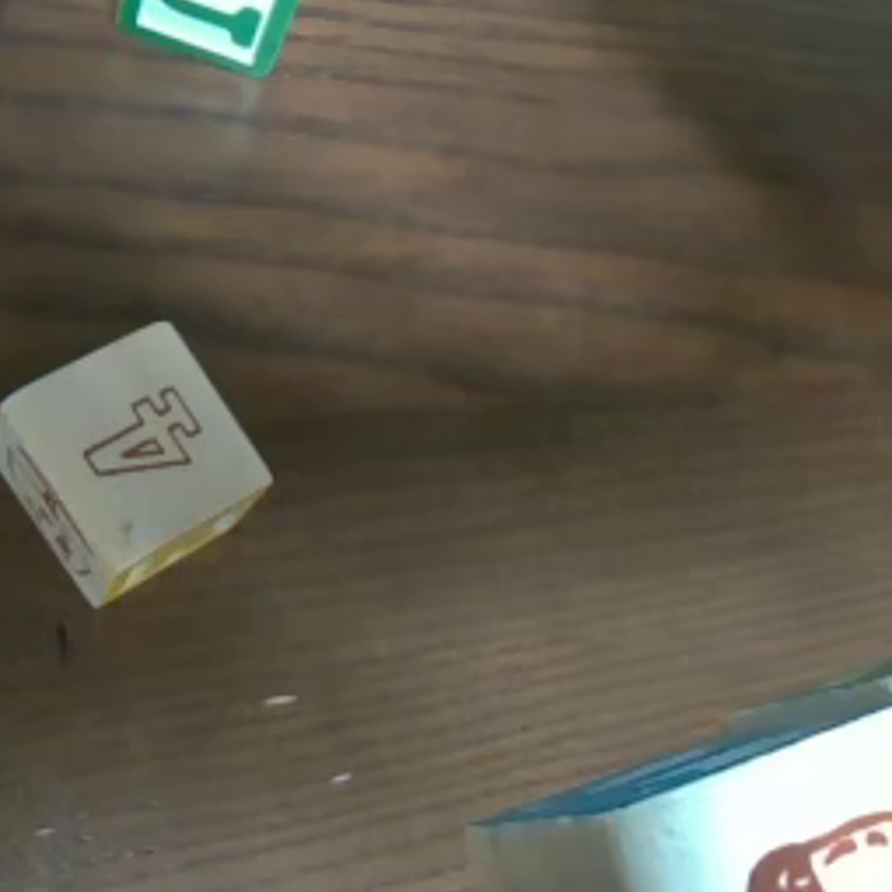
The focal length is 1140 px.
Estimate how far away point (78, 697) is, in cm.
19.0
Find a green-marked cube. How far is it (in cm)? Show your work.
Pixel: (236, 36)
Endpoints: (120, 22), (288, 22)
Span in pixels = 288 - 120 = 168 px
Actual span ≈ 3.2 cm
Depth = focal length · actual span / span in pixels = 1140 · 3.2 / 168 = 21.7 cm
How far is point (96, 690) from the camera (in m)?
0.191
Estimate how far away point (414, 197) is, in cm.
23.7
